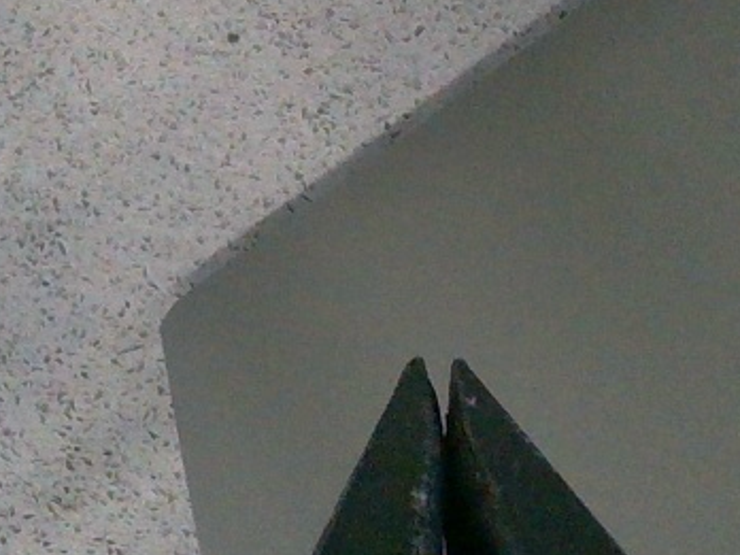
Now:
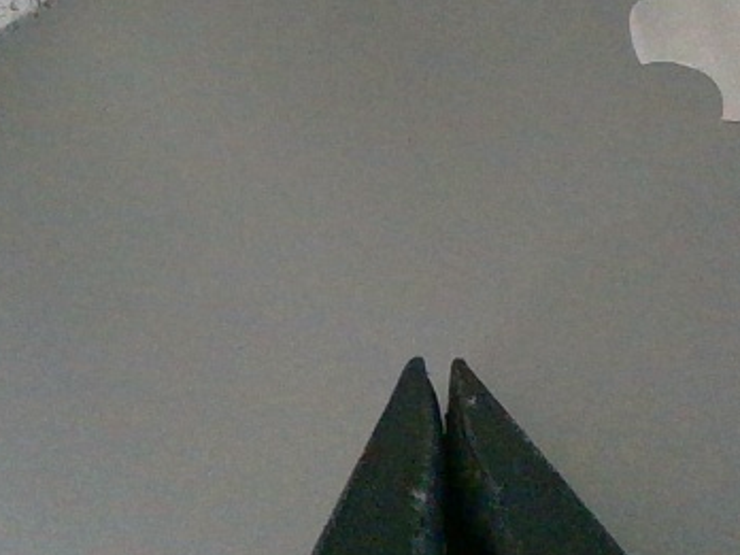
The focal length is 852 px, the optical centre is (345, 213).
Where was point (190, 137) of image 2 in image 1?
[432, 290]
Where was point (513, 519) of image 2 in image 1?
on the gripper
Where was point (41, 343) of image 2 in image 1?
[329, 455]
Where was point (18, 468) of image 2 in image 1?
hidden
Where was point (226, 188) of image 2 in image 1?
[465, 330]
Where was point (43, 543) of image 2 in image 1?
out of view
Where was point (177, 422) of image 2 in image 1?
hidden
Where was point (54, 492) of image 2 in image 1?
out of view
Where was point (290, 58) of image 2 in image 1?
[506, 224]
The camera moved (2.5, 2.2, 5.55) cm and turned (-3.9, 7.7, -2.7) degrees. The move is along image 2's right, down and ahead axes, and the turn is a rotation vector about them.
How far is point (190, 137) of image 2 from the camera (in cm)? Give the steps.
Same point in image 1: (432, 290)
Lens distortion: small
With the camera's turn undone = (432, 290) rotated by (3.9, -7.7, 2.7) degrees = (315, 233)
Parallax in x = 315 - 190 = 125 px
Pixels from centre = 315 - 345 = -30 px
Depth = (focal length * move right - pixels from centre * move ahead) / parallax = (852 * 2.5 - (-30) * 5.55) / 125 = (2130 - (-166.5)) / 125 = 2296.5 / 125 = 18.4 cm
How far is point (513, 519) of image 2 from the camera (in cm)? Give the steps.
Same point in image 1: it moves with the camera, so can't triangulate
Estimated depth ~ 7.2 cm
